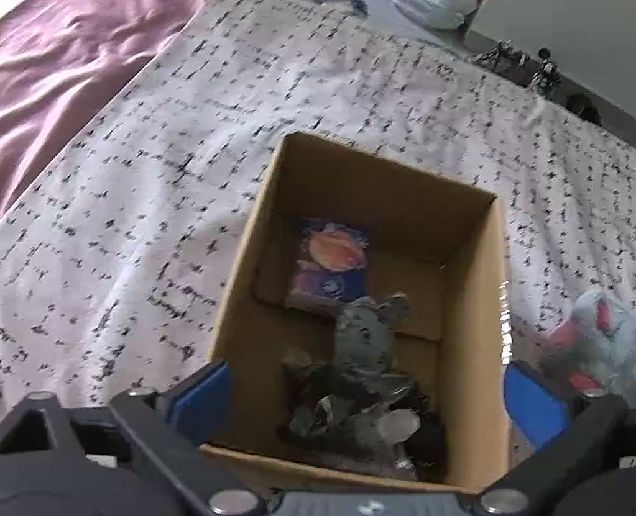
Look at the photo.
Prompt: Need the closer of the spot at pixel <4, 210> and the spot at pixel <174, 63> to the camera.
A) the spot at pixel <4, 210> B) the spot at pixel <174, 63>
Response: A)

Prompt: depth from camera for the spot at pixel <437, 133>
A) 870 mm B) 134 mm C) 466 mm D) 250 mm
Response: C)

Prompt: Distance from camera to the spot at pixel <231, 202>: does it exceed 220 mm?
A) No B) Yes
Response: B)

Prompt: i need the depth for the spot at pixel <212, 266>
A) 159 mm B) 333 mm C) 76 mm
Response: B)

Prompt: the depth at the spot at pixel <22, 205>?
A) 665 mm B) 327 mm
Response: B)

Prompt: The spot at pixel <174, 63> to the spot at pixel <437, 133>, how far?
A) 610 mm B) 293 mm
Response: B)

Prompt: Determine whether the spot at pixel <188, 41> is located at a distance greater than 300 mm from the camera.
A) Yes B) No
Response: A)

